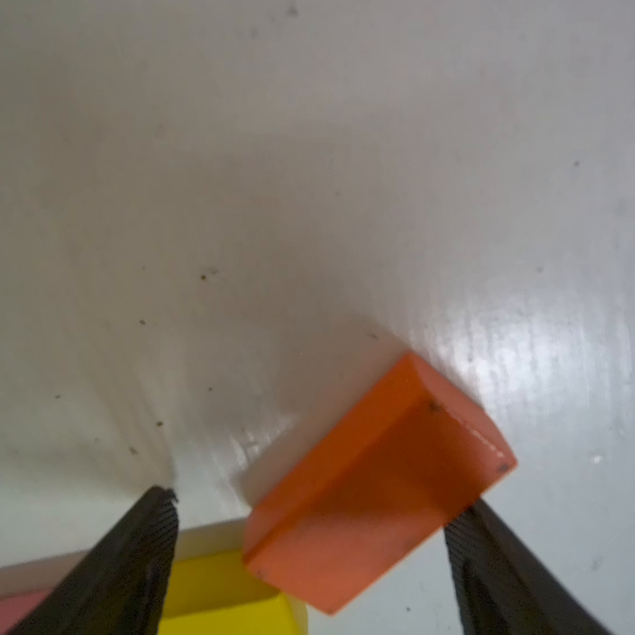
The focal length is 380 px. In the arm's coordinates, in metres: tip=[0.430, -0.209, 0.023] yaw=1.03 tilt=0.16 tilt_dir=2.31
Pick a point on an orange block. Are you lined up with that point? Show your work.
Orange block: pixel (412, 455)
Spot straight below the gripper: (313, 506)
Error right in the picture ≈ 0.020 m
Error up in the picture ≈ 0.021 m
Picture right, in the arm's axes = (cos(yaw), sin(yaw)) = (cos(1.03), sin(1.03)) = (0.515, 0.857)
Picture up, in the arm's axes = (-sin(yaw), cos(yaw)) = (-0.857, 0.515)
Move = error right · picture right + error up · picture up = 0.020 · (0.515, 0.857) + 0.021 · (-0.857, 0.515) = (-0.008, 0.028) m
New position = tip + move = (0.430, -0.209) + (-0.008, 0.028) = (0.422, -0.181) m
Distance to move = √((-0.008)² + 0.028²) = 0.029 m
Lined up (within 0.02 m)? 0.029 ≥ 0.02, so no
